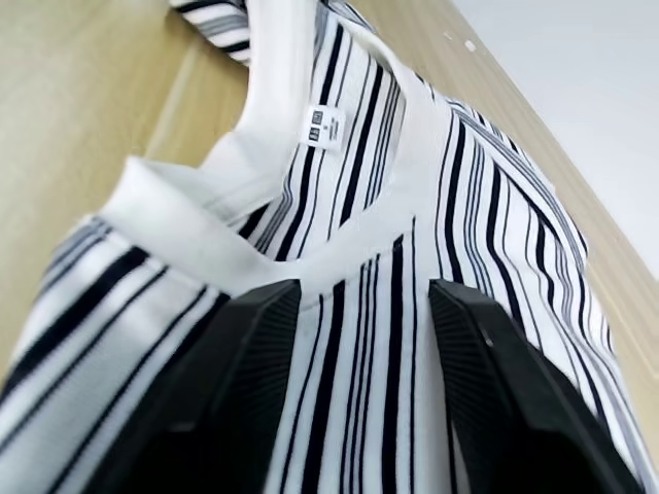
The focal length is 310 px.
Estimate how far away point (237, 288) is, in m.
0.10
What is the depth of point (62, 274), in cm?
8.3
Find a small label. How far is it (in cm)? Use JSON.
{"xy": [323, 120], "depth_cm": 15.8}
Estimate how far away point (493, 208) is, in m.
0.18
